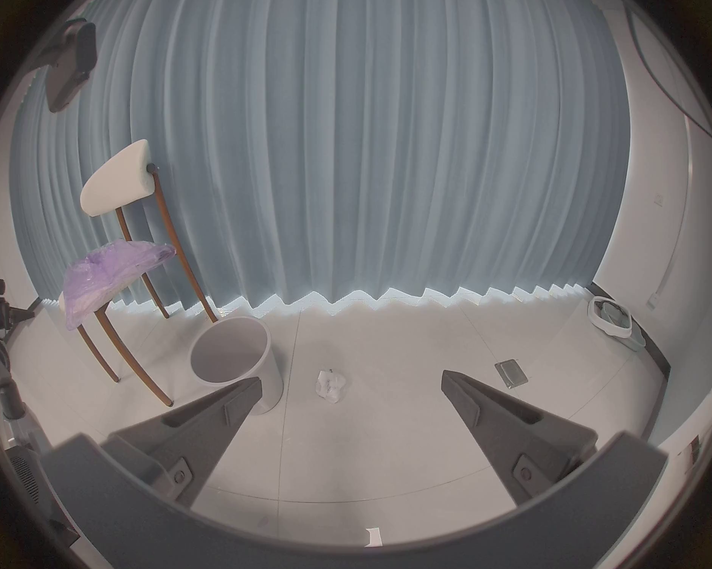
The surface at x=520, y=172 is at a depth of 582 mm.
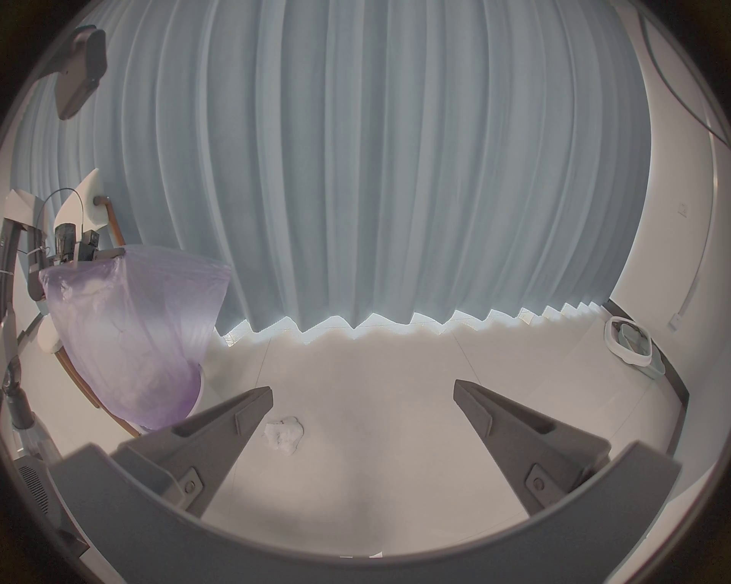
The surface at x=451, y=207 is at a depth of 548 mm.
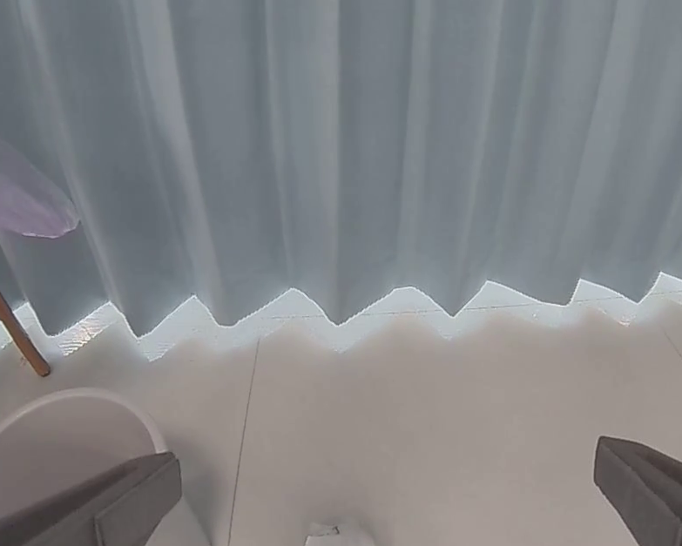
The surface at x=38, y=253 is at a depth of 728 mm.
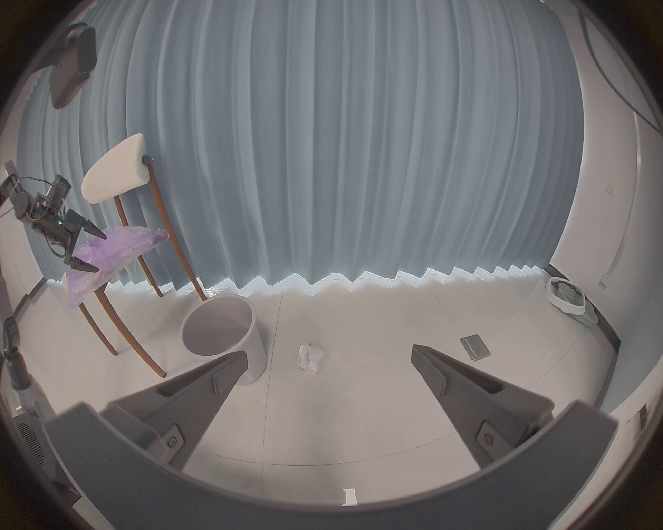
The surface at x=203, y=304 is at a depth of 475 mm.
